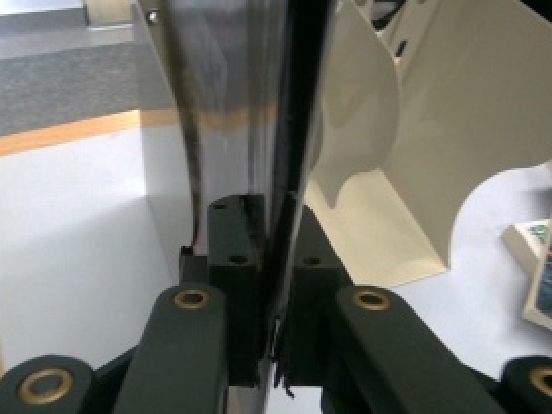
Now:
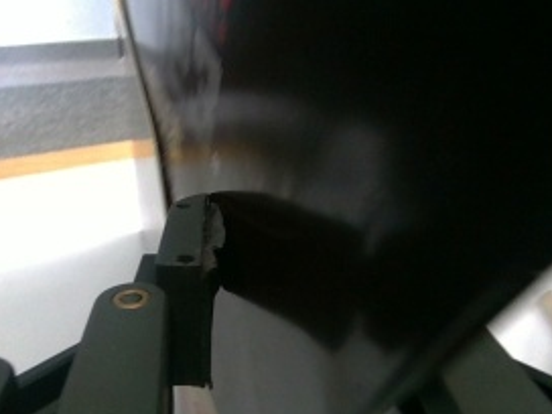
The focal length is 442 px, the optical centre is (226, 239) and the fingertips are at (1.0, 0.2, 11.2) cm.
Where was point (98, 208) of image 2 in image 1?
[102, 177]
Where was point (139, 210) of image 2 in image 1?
[143, 177]
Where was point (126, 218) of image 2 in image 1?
[129, 185]
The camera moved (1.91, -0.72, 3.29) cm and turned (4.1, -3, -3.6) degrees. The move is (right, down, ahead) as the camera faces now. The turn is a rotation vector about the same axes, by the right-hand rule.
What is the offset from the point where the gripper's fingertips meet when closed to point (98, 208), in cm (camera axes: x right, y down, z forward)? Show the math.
Match in image 1: (102, 177)
Lens distortion: small
Without the rotation = (102, 177) rotated by (-4.1, 3, 3.6) degrees = (131, 203)
Shift in x = 131 - 98 = 33 px
Pixels from centre = 131 - 226 = -95 px
Depth = (focal length * move right - pixels from centre * move ahead) / shift = (442 * 1.91 - (-95) * 3.29) / 33 = (844.22 - (-312.55)) / 33 = 1156.77 / 33 = 35.1 cm
Right of the camera = (x - centre x) * depth / focal length = (98 - 226) * 35.1 / 442 = -10.2 cm
Down from the camera = (y - centre y) * depth / focal length = (208 - 239) * 35.1 / 442 = -2.5 cm
From the fingertips = (right, down, depth) - fingertips = (-10.2, -2.5, 35.1) - (1.0, 0.2, 11.2) = (-11.2, -2.7, 23.9) cm
If I closed now, would that point be between the fingertips? no
